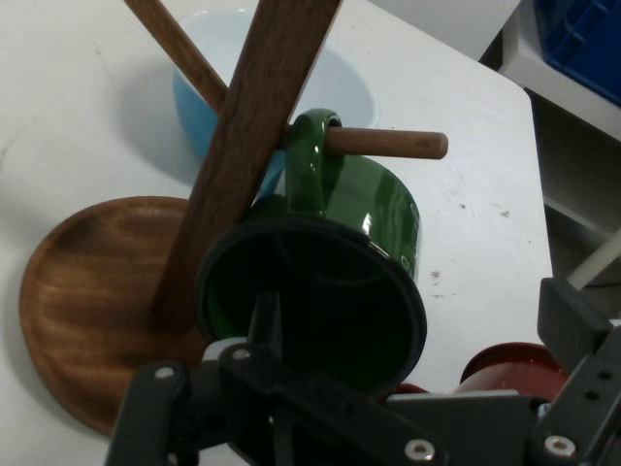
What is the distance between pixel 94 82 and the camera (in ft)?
1.336

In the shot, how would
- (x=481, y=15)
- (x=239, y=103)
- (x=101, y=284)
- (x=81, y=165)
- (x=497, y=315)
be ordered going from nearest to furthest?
(x=239, y=103)
(x=101, y=284)
(x=81, y=165)
(x=497, y=315)
(x=481, y=15)

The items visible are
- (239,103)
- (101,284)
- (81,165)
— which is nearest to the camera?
(239,103)

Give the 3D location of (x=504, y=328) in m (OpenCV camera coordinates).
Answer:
(0.136, 0.068, 0.416)

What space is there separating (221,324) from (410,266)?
0.271ft

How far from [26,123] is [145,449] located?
1.009 feet

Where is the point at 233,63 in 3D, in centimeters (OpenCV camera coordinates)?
(-5.6, -12.2, 42.6)

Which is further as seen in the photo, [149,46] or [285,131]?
[149,46]

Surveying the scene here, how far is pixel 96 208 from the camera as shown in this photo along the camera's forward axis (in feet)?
1.039

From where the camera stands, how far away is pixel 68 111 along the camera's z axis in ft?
1.240

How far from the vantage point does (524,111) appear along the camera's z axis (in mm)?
680

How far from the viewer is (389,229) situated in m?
0.225

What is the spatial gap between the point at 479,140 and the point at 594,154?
1.050 m

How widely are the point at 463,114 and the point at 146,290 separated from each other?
426 millimetres

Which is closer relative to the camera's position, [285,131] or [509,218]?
[285,131]

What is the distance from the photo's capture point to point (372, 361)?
0.243m

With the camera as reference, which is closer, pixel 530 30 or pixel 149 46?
pixel 149 46

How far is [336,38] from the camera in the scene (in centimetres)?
60.8

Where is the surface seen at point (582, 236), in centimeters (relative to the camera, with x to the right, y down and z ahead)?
(76.6, 1.2, 167.1)

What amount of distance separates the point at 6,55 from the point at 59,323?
21.5 cm

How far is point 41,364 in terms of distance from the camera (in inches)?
9.96

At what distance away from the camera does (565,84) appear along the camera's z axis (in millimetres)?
1097

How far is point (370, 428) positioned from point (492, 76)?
0.681 metres
